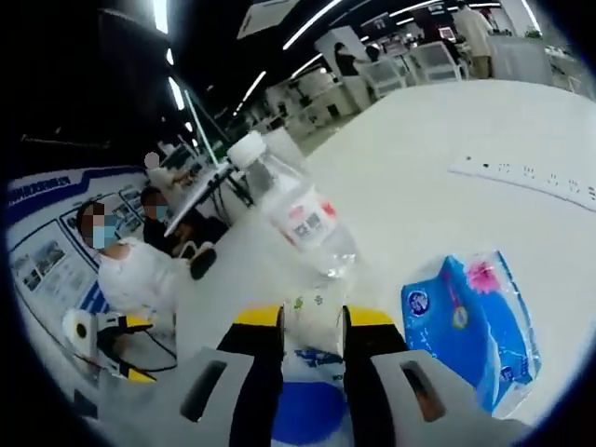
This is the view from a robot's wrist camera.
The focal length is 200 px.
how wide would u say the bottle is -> 0.05 m
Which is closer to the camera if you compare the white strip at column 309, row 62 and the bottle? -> The bottle
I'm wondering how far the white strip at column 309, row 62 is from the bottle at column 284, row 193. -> 5.11 m
